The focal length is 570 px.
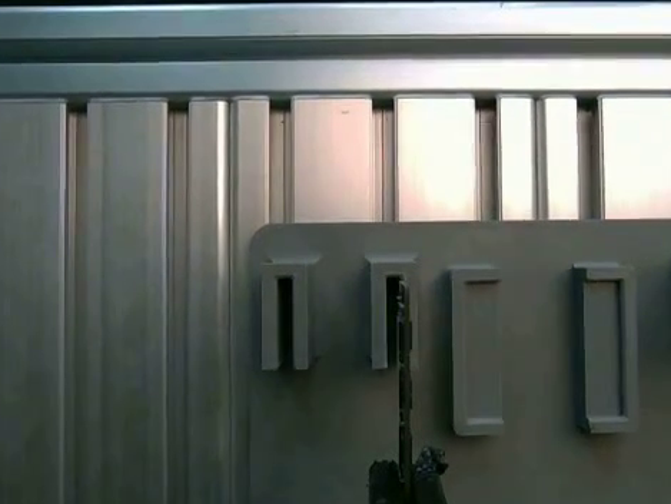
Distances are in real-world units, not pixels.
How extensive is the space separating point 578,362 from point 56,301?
197 millimetres

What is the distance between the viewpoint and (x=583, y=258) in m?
0.206

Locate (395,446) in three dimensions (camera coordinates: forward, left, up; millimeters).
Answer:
(209, -22, -71)

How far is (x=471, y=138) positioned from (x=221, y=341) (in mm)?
123

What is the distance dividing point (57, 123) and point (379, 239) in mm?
132

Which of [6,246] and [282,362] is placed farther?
[6,246]

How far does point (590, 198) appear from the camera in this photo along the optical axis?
21.7cm

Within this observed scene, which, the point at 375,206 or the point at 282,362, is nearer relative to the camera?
the point at 282,362

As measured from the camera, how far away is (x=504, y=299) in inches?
8.11

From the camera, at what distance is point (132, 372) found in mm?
219

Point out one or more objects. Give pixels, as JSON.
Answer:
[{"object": "slot block", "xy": [392, 309]}, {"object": "ram", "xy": [404, 365]}]

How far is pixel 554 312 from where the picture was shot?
0.205 metres

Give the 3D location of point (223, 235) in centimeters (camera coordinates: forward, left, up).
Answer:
(21.9, 4.2, 0.6)

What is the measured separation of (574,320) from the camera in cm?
20.5

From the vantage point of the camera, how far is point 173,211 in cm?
22.1

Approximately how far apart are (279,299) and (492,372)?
0.079m

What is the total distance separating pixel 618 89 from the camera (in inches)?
8.39
